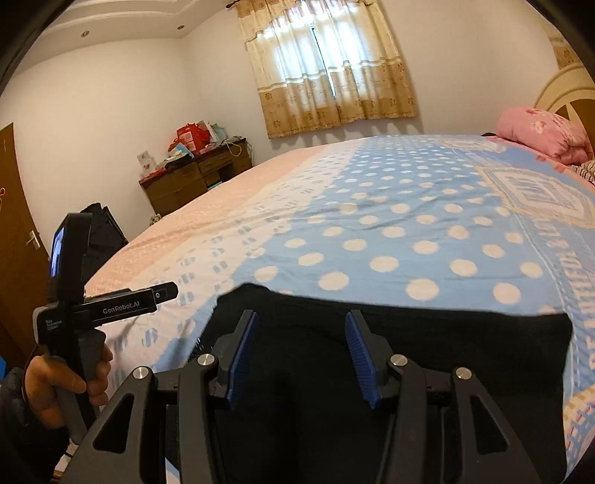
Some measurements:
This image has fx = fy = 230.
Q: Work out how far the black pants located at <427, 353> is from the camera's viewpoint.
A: Maybe 0.107 meters.
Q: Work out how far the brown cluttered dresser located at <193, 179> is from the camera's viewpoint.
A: Maybe 1.790 meters.
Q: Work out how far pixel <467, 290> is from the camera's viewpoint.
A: Maybe 0.168 meters.
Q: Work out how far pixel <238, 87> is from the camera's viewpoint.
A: Maybe 1.982 meters.
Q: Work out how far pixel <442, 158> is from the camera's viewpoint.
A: Maybe 0.535 meters.
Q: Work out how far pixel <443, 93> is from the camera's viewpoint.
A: Maybe 1.342 meters.
